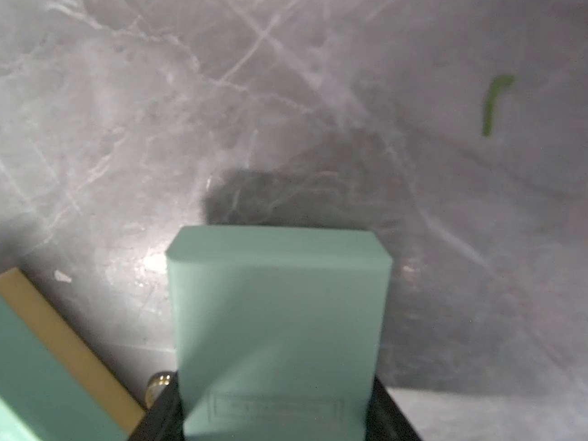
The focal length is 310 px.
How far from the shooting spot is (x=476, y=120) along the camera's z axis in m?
0.08

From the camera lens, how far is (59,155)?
8.4 centimetres

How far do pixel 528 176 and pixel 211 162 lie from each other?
0.256 ft

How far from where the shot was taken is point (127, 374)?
0.11m

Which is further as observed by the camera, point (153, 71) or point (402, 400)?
point (402, 400)

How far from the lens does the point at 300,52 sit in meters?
0.07

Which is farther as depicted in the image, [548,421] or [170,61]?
[548,421]

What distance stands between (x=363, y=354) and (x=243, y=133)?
6.0cm

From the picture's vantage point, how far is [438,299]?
0.301ft

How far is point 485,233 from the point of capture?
85 mm

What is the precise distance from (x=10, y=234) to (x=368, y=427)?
12.4 centimetres

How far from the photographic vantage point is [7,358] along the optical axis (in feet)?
0.27

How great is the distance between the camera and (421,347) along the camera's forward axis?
0.320 ft

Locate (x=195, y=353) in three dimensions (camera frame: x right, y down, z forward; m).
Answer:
(-0.025, 0.031, 0.076)

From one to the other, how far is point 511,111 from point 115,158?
0.330 ft

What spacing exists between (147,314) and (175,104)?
0.07 metres

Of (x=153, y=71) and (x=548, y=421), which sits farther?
(x=548, y=421)

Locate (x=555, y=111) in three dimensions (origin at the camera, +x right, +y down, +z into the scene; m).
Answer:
(0.058, -0.023, 0.074)

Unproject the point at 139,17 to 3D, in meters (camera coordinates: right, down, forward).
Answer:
(-0.038, -0.047, 0.071)

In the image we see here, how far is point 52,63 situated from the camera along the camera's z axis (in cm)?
7.5

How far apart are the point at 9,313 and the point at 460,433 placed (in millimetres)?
148
